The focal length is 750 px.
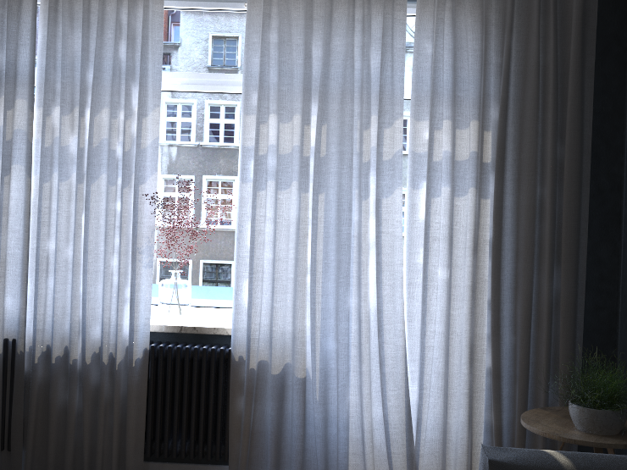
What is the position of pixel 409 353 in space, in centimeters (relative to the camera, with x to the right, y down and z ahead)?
(50, 62, 390)

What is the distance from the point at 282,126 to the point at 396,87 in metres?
0.63

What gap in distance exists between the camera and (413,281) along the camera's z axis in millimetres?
3884

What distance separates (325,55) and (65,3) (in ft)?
4.57

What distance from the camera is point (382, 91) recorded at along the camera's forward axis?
12.6 feet

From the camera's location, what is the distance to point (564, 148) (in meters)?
3.83

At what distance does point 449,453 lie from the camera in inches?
152

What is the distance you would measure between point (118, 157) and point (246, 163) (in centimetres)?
68

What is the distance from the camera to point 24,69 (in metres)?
4.08

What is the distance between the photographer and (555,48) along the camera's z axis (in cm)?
377

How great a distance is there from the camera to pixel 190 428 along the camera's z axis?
163 inches

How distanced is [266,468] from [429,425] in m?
0.87

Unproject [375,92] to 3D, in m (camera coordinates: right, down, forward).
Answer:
(0.33, -0.75, 3.91)

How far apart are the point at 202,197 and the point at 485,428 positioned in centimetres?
201

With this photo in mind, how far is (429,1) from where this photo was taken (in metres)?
3.87

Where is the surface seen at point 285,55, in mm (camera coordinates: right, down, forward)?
(-147, -932, 3887)

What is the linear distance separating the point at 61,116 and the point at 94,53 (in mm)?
375

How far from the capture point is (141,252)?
3977 millimetres
